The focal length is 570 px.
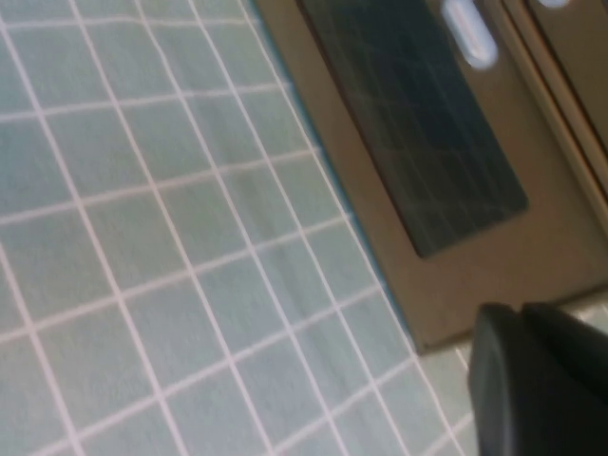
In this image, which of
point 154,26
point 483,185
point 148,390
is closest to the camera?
point 148,390

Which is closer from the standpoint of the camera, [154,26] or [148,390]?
[148,390]

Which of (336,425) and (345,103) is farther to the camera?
(345,103)

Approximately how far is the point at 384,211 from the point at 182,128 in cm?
12.7

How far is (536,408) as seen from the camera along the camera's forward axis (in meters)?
0.070

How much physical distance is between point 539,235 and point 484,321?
0.625 feet

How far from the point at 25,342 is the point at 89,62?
149 mm

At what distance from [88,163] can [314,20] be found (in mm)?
167

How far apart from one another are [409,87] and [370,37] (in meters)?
0.039

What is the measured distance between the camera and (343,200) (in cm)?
36.5

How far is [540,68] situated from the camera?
26.6 cm

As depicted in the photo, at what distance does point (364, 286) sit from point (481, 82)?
0.438 feet

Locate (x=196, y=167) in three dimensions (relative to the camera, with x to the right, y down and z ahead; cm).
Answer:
(-5.5, -3.7, 31.2)

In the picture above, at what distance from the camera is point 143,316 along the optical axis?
26.5 centimetres

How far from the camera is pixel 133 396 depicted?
0.819 ft

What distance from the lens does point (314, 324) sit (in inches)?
12.47

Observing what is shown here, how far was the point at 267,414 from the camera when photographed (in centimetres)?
28.0

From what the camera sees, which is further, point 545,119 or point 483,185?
point 483,185

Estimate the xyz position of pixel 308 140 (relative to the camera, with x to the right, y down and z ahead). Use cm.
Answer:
(0.8, -6.1, 36.8)

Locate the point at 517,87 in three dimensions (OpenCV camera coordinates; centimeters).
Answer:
(10.4, -7.0, 27.4)

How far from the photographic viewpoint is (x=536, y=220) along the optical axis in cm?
27.8

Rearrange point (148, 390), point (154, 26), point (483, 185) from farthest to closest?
point (154, 26)
point (483, 185)
point (148, 390)

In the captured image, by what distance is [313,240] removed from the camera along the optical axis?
13.36 inches
